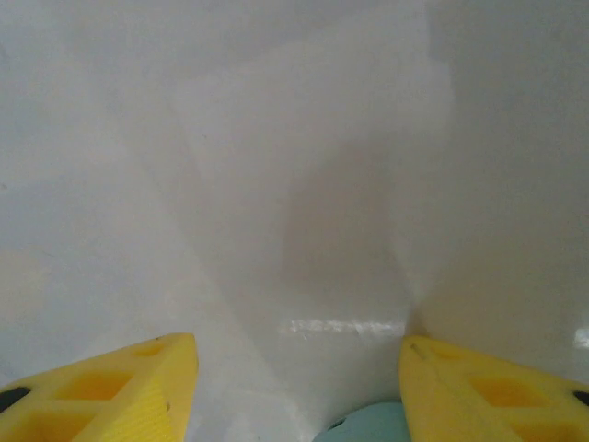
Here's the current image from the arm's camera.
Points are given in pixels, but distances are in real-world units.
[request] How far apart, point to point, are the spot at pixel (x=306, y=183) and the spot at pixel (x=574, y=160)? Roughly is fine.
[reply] 54 mm
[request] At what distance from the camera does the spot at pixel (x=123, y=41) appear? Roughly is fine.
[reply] 97 mm
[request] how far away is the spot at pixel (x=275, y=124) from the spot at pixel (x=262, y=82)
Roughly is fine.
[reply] 10 mm
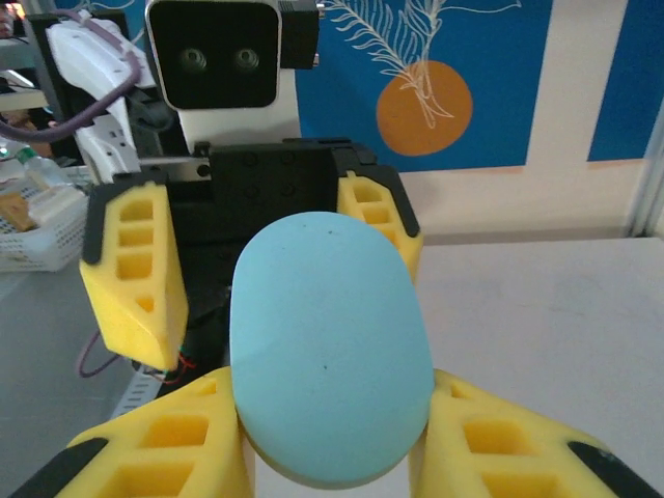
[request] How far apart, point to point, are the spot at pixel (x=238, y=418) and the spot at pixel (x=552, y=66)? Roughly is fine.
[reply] 761 mm
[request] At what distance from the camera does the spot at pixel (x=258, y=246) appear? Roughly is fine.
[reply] 92 mm
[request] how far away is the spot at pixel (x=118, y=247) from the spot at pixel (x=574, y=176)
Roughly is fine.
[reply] 819 mm
